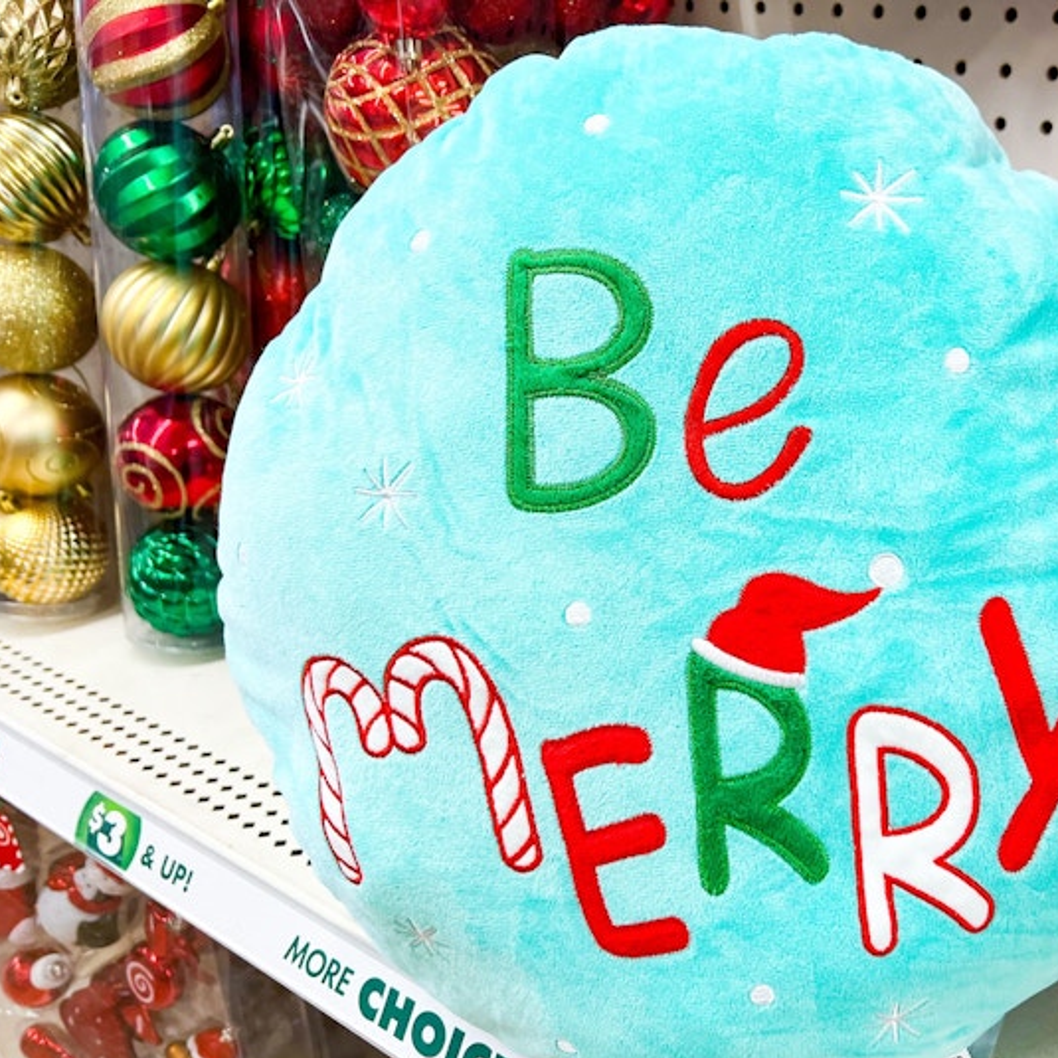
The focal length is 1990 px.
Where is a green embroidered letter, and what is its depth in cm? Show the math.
Location: (576, 380)
Endpoints: (572, 509), (578, 250)
Span in pixels = sqrt((578 - 572)**2 + (509 - 250)**2) = 259 px
True span ~ 8.0 cm
Depth = focal length * true span / span in pixels = 1990 * 8.0 / 259 = 61.5 cm
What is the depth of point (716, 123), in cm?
60.5
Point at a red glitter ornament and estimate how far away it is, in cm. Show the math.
Location: (398, 95)
Endpoints: (329, 143), (475, 44)
Span in pixels = sqrt((475 - 329)**2 + (143 - 44)**2) = 176 px
True span ~ 7.3 cm
Depth = focal length * true span / span in pixels = 1990 * 7.3 / 176 = 82.5 cm
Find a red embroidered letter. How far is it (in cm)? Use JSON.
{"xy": [1033, 718], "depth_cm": 59.8}
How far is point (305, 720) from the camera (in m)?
0.68
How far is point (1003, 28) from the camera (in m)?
0.87
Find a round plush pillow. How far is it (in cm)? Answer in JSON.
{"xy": [734, 566], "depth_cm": 60.9}
